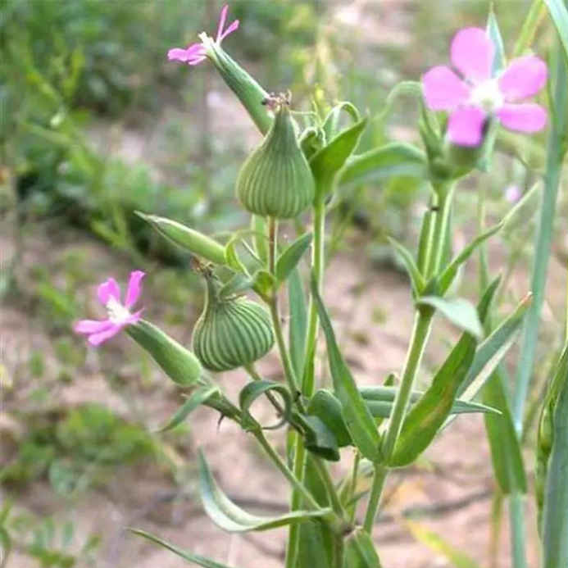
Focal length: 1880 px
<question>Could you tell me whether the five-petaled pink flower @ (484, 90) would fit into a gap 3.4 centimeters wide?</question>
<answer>yes</answer>
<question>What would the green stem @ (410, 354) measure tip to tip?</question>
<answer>6.1 centimeters</answer>
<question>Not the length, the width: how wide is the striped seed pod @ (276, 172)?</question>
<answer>1.2 centimeters</answer>
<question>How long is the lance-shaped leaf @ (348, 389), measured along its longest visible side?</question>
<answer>3.5 centimeters</answer>
